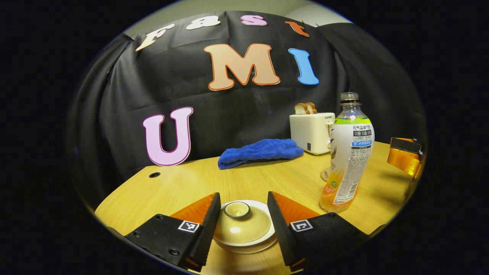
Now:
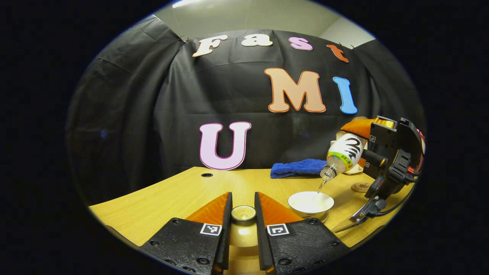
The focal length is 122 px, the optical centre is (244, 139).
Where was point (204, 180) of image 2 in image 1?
[154, 180]
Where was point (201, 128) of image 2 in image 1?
[144, 123]
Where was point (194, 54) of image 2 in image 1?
[137, 48]
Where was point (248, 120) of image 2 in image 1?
[189, 104]
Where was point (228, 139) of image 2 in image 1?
[172, 130]
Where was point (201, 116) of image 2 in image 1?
[143, 110]
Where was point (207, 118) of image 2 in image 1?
[149, 111]
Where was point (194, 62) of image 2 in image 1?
[136, 56]
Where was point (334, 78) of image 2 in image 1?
[289, 50]
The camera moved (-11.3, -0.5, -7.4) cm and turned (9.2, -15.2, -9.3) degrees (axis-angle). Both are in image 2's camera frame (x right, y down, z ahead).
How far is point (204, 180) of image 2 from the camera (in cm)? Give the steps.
Match in image 1: (154, 180)
Lens distortion: too large to triangulate
Depth by eye: about 45.0 cm
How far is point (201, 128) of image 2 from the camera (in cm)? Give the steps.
Match in image 1: (144, 123)
Lens distortion: too large to triangulate
Depth by eye: about 68.0 cm
